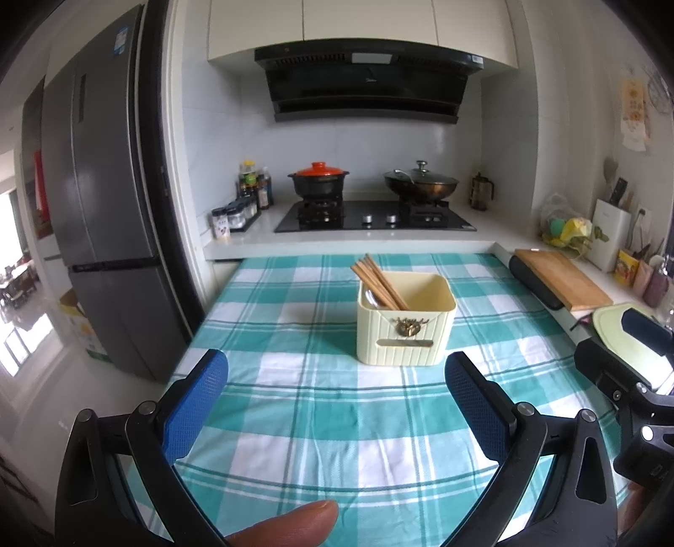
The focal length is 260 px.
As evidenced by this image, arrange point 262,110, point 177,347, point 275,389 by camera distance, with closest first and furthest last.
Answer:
point 275,389, point 177,347, point 262,110

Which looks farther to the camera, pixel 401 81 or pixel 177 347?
pixel 177 347

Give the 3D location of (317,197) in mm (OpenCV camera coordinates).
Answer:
(-70, -322, 1004)

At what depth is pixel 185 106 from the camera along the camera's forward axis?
23.82 inches

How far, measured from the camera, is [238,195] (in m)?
1.143

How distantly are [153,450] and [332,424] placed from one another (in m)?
0.349

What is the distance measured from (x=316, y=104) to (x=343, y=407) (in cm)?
118.9

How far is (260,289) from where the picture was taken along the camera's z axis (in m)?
0.685

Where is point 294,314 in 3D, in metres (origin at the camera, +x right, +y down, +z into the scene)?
(-0.093, 0.081, 0.590)

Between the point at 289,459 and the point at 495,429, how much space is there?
1.079 feet

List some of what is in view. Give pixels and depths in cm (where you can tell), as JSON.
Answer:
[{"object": "green-and-white checked tablecloth", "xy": [320, 421], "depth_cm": 35.2}, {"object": "dark grey refrigerator", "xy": [105, 235]}, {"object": "black hob", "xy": [375, 216], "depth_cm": 101.5}, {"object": "lidded wok", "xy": [420, 182], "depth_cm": 87.3}, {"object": "orange lid", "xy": [319, 170], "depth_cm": 96.1}, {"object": "cream utensil holder", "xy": [405, 324], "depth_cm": 39.0}]

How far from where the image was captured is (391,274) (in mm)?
493

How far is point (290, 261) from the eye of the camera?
819mm

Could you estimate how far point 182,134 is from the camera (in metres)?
0.622

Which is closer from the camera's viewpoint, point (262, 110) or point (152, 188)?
point (152, 188)

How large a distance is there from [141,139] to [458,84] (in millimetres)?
1274

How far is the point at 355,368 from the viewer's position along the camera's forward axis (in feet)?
1.461

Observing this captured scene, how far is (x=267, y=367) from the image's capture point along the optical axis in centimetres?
45.0
